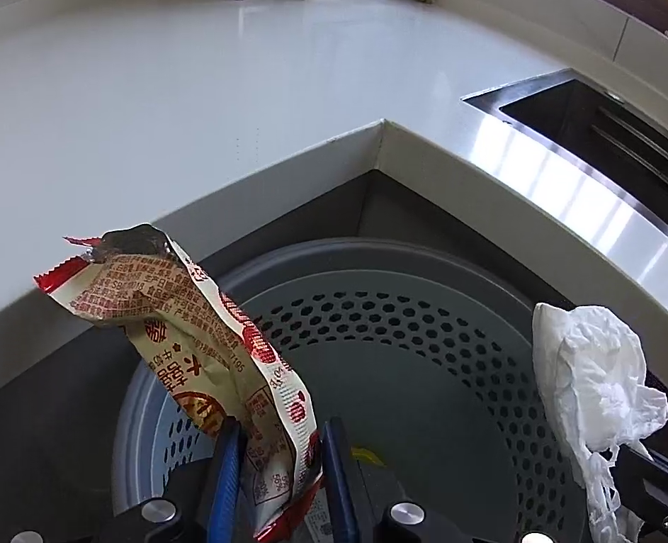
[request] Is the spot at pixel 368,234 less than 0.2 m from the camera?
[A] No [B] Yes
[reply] A
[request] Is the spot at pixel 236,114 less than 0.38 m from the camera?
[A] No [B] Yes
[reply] B
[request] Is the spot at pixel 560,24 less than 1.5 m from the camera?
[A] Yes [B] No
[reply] A
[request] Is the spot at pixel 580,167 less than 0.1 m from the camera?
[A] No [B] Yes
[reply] A
